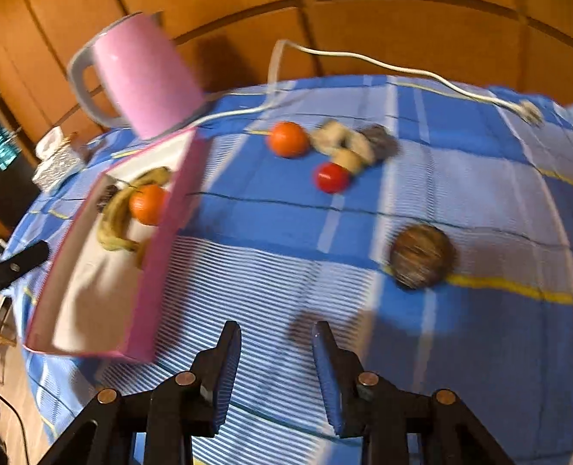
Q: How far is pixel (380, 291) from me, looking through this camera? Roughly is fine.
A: about 152 mm
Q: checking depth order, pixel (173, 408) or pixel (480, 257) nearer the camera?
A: pixel (173, 408)
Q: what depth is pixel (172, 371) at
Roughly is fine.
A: about 141 mm
